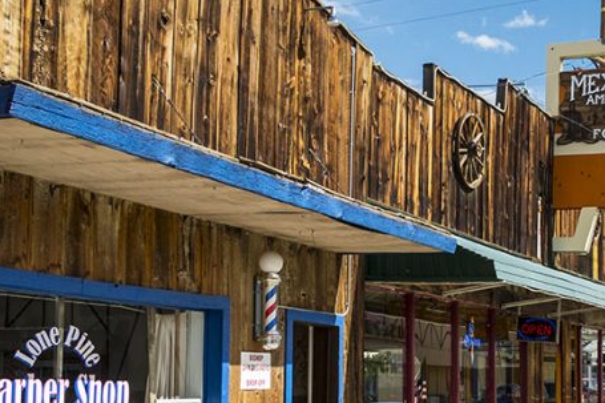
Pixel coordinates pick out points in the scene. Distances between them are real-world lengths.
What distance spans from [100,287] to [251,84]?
2.62 metres

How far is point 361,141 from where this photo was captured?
37.5ft

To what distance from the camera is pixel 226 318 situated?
895 centimetres

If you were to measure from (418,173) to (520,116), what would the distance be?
3828 millimetres

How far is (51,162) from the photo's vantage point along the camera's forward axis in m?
6.71

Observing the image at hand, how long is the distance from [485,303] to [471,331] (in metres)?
0.41

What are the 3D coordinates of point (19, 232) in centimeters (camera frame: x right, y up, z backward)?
(-176, -20, -704)

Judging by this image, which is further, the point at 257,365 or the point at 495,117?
the point at 495,117

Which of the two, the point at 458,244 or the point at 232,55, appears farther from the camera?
the point at 458,244

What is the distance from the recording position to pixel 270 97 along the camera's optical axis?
9.80 meters

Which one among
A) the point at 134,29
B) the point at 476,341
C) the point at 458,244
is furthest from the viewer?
the point at 476,341

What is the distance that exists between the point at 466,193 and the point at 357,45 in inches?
128

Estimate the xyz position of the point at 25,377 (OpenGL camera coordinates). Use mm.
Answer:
(-1807, -1162, -7295)

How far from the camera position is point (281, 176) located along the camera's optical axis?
7.84 m

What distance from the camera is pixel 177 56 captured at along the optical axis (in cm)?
855

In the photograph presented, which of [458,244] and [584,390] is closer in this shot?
[458,244]

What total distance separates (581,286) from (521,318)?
5.91 feet

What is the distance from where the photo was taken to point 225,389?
890 cm

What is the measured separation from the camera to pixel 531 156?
53.0 ft

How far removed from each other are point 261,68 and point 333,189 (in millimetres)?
1667

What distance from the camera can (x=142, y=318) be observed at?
27.2 ft

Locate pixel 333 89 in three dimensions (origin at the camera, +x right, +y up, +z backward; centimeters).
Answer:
(32, 111, -1091)

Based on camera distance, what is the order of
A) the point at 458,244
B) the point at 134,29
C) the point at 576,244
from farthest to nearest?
the point at 576,244 → the point at 458,244 → the point at 134,29
